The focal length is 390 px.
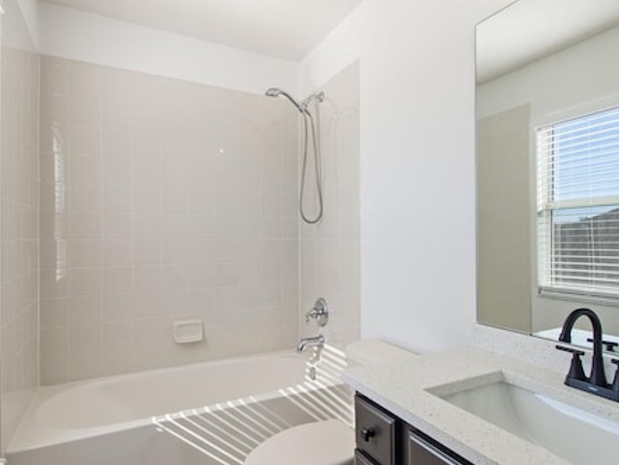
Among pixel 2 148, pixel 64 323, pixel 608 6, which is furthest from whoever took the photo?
pixel 64 323

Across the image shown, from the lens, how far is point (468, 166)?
1.51 meters

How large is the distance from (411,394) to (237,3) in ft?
7.21

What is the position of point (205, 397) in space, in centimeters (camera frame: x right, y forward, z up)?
(-66, 250, -106)

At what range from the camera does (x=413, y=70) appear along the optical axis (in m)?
1.79

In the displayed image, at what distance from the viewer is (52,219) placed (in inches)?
89.5

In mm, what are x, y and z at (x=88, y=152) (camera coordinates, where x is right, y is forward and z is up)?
(-1307, 2363, 473)

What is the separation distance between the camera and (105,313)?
2.40 meters

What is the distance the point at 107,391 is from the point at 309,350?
125 centimetres

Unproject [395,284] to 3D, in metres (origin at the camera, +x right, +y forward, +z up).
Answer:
(0.43, 1.91, -0.26)

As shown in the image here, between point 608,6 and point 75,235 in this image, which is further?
point 75,235

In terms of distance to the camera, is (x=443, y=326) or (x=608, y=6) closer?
(x=608, y=6)

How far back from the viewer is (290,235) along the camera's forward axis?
2.94 metres

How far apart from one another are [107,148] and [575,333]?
2524mm

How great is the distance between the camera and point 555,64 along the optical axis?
4.02 ft

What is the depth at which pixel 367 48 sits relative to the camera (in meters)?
2.15

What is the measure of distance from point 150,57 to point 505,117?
7.13 feet

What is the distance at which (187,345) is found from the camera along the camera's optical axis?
2.59 metres

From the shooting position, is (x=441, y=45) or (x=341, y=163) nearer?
(x=441, y=45)

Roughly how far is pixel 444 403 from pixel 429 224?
90cm

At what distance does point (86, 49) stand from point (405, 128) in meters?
1.95

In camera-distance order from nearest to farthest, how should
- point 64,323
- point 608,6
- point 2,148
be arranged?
1. point 608,6
2. point 2,148
3. point 64,323

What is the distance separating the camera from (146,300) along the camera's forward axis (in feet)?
8.19
